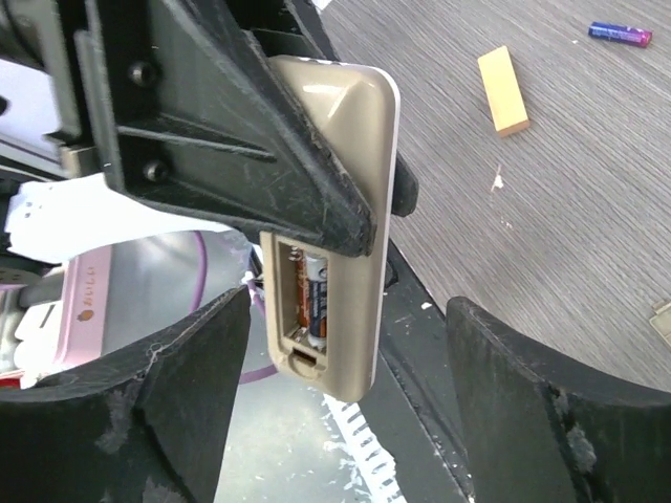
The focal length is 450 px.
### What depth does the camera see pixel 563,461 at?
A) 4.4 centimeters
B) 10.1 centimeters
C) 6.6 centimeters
C

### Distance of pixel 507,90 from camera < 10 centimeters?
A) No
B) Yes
A

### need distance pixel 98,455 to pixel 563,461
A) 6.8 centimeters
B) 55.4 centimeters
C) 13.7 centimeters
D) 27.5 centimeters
A

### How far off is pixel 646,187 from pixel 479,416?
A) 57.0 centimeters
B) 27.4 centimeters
B

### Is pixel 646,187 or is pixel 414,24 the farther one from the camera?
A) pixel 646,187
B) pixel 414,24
B

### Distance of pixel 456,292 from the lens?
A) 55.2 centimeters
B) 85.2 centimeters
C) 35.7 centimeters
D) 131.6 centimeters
C

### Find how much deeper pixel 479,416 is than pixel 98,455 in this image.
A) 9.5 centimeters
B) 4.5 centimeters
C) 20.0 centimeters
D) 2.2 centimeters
B

